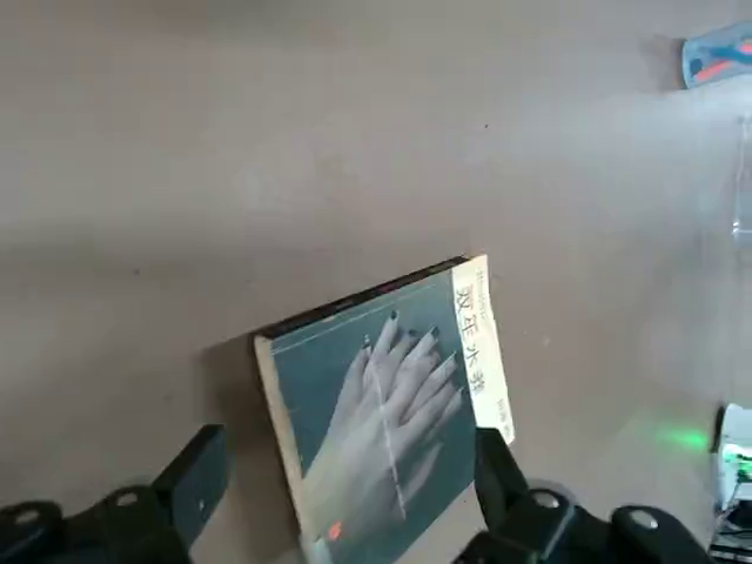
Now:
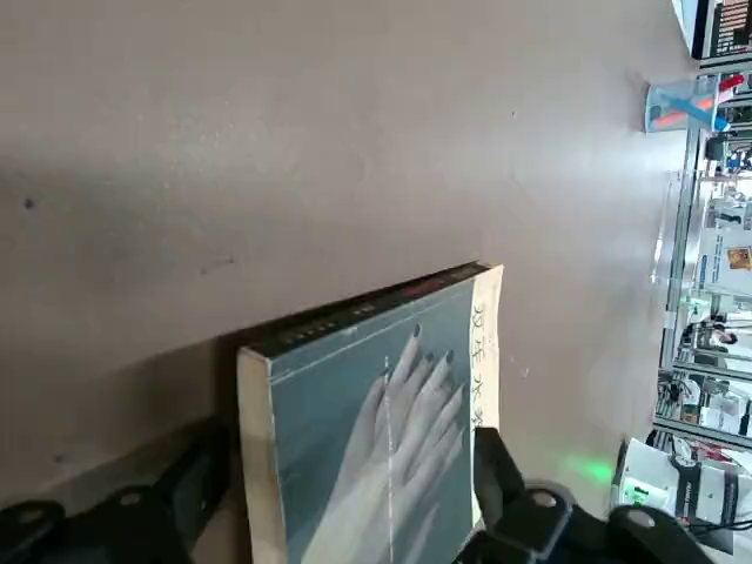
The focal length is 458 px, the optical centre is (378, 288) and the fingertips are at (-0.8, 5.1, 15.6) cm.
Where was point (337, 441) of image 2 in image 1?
[330, 391]
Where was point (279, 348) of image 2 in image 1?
[279, 332]
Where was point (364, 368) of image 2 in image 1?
[347, 342]
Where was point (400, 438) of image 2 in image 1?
[389, 391]
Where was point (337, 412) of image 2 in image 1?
[328, 372]
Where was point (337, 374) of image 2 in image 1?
[324, 347]
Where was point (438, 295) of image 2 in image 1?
[412, 286]
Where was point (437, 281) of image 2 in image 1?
[416, 276]
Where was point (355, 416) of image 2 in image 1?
[344, 374]
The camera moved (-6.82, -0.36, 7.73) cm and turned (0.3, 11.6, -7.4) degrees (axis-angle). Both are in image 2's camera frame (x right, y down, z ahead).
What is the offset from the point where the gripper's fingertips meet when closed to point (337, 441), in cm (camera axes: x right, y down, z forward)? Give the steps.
Same point in image 1: (330, 391)
Lens distortion: small
With the camera's turn undone = (330, 391) rotated by (-0.3, -11.6, 7.4) degrees = (219, 385)
Disparity in x = 219 - 337 = -118 px
Pixels from centre = 219 - 378 = -159 px
Depth = (focal length × move right - pixels from centre × move ahead) / disparity = (458 × (-6.82) - (-159) × 7.73) / (-118) = (-3123.56 - (-1229.07)) / (-118) = -1894.49 / (-118) = 16.1 cm
Right of the camera = (x - centre x) × depth / focal length = (337 - 378) × 16.1 / 458 = -1.4 cm
Down from the camera = (y - centre y) × depth / focal length = (441 - 288) × 16.1 / 458 = 5.4 cm
Offset = (right, down, depth) - fingertips = (-1.4, 5.4, 16.1) - (-0.8, 5.1, 15.6) = (-0.6, 0.3, 0.5) cm
If I closed now, would that point be between the fingertips? yes
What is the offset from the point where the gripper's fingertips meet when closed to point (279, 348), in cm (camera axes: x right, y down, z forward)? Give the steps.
Same point in image 1: (279, 332)
Lens distortion: small
With the camera's turn undone = (279, 332) rotated by (-0.3, -11.6, 7.4) degrees = (171, 317)
Disparity in x = 171 - 279 = -108 px
Pixels from centre = 171 - 378 = -207 px
Depth = (focal length × move right - pixels from centre × move ahead) / disparity = (458 × (-6.82) - (-207) × 7.73) / (-108) = (-3123.56 - (-1600.11)) / (-108) = -1523.45 / (-108) = 14.1 cm
Right of the camera = (x - centre x) × depth / focal length = (279 - 378) × 14.1 / 458 = -3.0 cm
Down from the camera = (y - centre y) × depth / focal length = (348 - 288) × 14.1 / 458 = 1.8 cm
Offset = (right, down, depth) - fingertips = (-3.0, 1.8, 14.1) - (-0.8, 5.1, 15.6) = (-2.2, -3.3, -1.5) cm
If I closed now, would that point be between the fingertips? no
